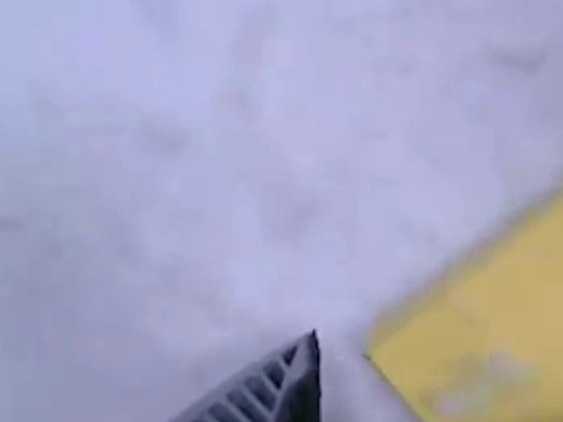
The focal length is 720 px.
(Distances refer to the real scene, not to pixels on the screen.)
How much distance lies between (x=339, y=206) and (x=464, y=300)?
0.026 m

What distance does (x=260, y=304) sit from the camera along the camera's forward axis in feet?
0.414

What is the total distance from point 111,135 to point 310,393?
0.054 metres

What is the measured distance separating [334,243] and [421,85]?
0.029 m

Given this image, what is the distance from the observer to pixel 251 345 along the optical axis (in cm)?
12.9

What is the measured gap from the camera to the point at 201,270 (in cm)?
12.7

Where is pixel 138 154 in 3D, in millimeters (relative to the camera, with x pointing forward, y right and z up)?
(124, -24, 9)

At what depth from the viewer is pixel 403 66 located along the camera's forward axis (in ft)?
0.361

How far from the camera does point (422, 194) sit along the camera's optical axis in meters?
0.114

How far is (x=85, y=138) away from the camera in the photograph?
0.126 metres

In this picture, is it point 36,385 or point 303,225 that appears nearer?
point 303,225

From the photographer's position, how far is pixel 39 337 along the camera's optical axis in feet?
0.455

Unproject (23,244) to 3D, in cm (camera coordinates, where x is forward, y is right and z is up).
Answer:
(13.4, -4.5, -0.6)

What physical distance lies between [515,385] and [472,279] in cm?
1.9

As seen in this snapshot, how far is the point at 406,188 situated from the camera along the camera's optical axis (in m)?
0.115

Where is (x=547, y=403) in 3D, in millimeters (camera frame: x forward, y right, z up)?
(114, 43, -31)

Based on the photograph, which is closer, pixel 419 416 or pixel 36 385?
pixel 419 416

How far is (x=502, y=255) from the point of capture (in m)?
0.111

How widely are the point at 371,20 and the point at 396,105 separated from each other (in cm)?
1.3
